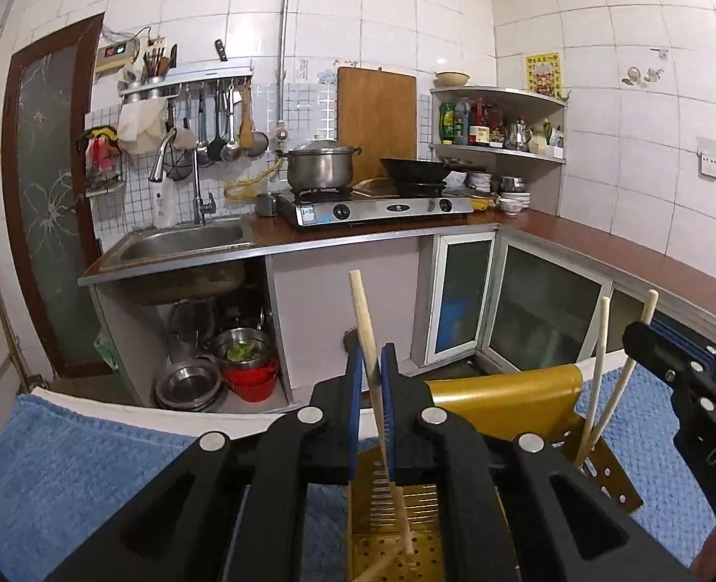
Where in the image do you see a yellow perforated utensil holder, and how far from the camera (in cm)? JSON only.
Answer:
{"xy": [512, 391], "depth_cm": 13.5}

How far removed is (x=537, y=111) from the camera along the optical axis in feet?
4.225

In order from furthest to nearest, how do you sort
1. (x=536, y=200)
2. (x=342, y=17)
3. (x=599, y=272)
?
(x=536, y=200) → (x=342, y=17) → (x=599, y=272)

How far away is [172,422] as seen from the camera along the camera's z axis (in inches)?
11.38

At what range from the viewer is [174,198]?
1135 millimetres

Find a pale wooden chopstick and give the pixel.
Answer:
(362, 309)

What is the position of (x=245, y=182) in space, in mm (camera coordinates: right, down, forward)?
(-485, -459, 1225)

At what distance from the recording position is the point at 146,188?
1095 millimetres

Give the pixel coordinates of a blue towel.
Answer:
(91, 462)

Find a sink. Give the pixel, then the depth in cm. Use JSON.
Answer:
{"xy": [182, 244], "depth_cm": 98.2}

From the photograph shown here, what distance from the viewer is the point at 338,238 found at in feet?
3.024

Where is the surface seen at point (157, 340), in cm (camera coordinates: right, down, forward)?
(-91.6, 23.5, 121.4)

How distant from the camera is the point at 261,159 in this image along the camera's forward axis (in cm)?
124.0

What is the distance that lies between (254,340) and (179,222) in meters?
0.609

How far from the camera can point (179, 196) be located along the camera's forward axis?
1152 mm

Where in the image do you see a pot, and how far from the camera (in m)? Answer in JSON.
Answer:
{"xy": [319, 167], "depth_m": 1.011}

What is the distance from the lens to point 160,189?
3.511 feet

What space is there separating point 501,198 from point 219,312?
1.500m

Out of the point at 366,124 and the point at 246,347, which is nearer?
the point at 246,347

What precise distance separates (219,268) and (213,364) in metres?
0.438

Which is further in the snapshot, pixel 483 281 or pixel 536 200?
pixel 536 200

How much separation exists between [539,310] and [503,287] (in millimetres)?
201
